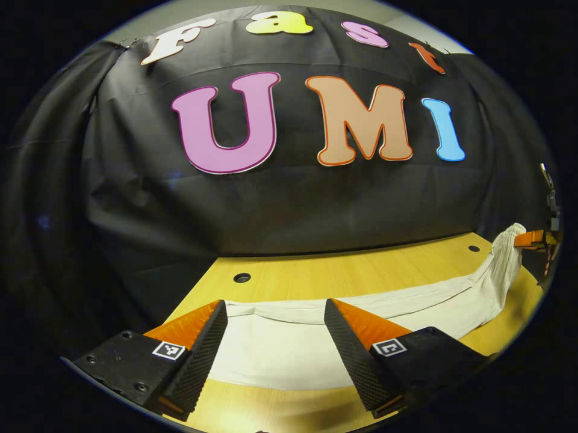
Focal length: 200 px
Input: Along the viewing direction, how far away is the black cloth wall at column 281, row 211?
Output: 52.6 cm
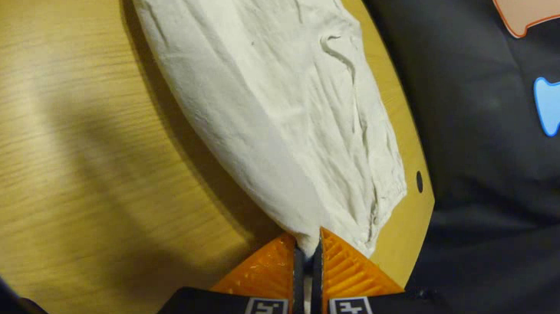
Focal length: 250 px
Input: Along the viewing direction, how far away is the surface at column 182, row 226?
Output: 12.2 cm
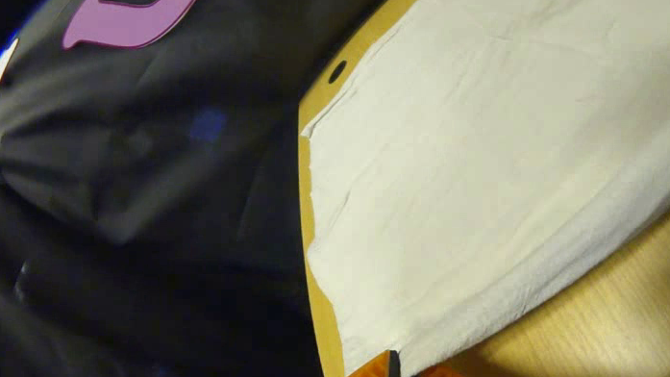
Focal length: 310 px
Input: Along the viewing direction, how far away is the surface at column 353, row 177?
Output: 29.1 cm
